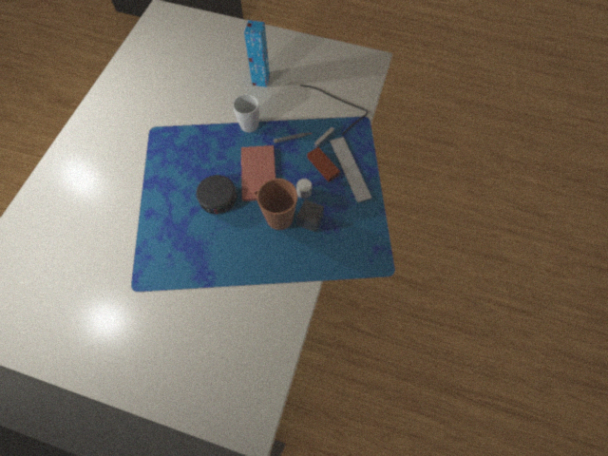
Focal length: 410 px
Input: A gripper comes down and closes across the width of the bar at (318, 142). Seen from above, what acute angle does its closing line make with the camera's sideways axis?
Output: Approximately 41 deg
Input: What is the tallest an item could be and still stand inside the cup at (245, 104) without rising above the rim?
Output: Approximately 7 cm
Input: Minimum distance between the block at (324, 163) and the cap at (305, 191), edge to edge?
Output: Approximately 4 cm
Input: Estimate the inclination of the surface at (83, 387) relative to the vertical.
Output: Approximately 90 deg
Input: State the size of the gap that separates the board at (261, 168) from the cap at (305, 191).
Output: Approximately 5 cm
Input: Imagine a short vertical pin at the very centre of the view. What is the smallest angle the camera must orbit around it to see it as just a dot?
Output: Approximately 25 deg
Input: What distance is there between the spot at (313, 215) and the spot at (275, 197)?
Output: Approximately 9 cm
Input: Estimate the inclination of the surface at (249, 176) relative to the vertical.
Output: Approximately 90 deg
